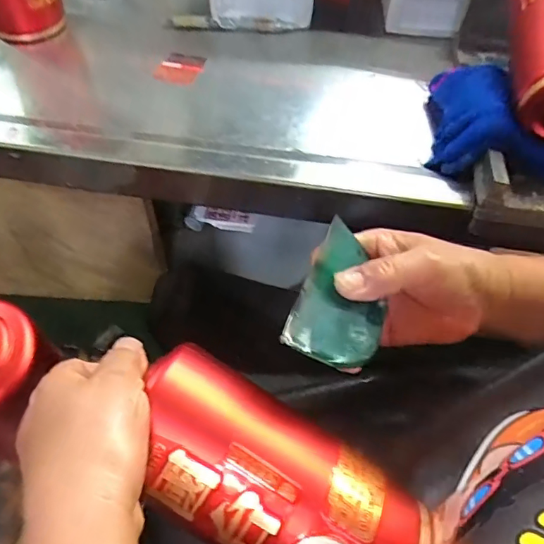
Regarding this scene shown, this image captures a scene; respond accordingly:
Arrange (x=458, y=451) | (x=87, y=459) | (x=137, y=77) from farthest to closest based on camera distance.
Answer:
(x=137, y=77), (x=458, y=451), (x=87, y=459)

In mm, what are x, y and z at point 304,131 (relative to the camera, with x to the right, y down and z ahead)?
(28, -121, 411)

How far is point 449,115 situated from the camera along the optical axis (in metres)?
0.391

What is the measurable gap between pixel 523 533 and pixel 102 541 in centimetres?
14.5

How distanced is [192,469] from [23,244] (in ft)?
2.656

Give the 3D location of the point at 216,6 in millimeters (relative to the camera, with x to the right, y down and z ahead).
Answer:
(-57, -272, 488)

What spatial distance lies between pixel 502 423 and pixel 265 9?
437 millimetres

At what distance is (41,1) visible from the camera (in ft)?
1.490

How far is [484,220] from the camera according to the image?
1.156 ft

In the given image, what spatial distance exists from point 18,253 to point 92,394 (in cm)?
82.0

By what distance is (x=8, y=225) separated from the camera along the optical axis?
86.0 cm

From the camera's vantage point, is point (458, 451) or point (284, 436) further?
point (458, 451)

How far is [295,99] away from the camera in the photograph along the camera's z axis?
440 millimetres

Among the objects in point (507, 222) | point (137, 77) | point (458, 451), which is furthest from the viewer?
point (137, 77)

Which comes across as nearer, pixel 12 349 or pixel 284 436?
pixel 284 436

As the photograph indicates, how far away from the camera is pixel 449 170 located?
0.375m

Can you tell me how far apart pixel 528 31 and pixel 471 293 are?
0.742 feet

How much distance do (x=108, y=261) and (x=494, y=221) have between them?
30.63 inches

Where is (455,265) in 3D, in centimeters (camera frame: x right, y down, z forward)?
(10.8, -0.4, 28.4)

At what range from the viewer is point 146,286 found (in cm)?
102.9

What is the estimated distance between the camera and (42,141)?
38.0 cm

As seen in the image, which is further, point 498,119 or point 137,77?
point 137,77

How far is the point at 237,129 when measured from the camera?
40.8 cm
